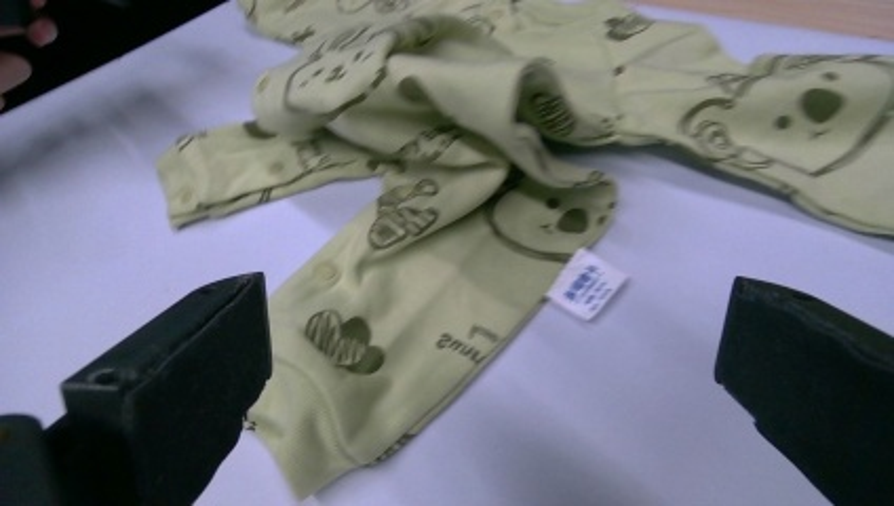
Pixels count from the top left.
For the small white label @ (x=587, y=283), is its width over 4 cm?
no

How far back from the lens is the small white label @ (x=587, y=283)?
The small white label @ (x=587, y=283) sits about 173 mm away.

